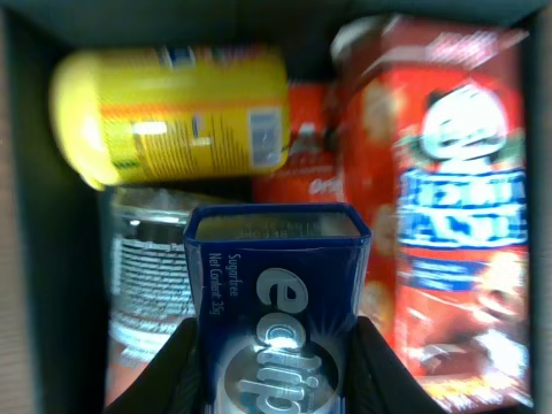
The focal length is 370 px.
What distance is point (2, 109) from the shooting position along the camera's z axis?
0.191 meters

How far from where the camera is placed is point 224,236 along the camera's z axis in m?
0.074

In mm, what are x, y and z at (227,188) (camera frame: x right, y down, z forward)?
(-24, -9, 185)

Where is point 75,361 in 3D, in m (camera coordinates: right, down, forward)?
(-0.083, 0.064, 0.151)

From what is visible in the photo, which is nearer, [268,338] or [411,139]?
[268,338]

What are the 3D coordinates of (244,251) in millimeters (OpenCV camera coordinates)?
(-6, 9, 72)

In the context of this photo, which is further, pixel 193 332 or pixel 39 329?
pixel 39 329

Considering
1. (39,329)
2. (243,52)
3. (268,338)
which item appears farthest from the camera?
(243,52)

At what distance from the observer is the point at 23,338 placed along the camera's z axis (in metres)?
0.200

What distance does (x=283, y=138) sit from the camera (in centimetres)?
15.6

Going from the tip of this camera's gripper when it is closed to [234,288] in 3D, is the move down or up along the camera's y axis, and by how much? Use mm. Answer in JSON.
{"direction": "up", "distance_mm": 17}

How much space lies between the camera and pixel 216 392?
8.2 centimetres

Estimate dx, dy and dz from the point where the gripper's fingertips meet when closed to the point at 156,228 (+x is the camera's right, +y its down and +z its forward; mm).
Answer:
(-42, -26, 43)

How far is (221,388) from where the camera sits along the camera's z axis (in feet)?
0.266

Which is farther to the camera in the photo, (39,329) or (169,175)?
(169,175)

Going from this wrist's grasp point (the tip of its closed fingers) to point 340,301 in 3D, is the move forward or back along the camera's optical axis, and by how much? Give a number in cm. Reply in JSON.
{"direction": "back", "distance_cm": 1.9}

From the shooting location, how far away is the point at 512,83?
0.140 meters

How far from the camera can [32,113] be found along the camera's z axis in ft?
0.438

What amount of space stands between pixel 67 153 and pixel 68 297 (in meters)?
0.058

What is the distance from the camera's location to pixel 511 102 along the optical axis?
0.454 feet

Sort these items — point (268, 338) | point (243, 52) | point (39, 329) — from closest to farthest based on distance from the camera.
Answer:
1. point (268, 338)
2. point (39, 329)
3. point (243, 52)

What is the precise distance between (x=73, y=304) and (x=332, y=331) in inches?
4.82

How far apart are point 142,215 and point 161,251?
15mm

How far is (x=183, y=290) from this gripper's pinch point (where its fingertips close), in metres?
0.056

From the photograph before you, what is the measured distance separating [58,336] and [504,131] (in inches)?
7.22

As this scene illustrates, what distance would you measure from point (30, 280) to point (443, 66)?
0.529 ft

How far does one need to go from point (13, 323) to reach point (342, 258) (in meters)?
0.206
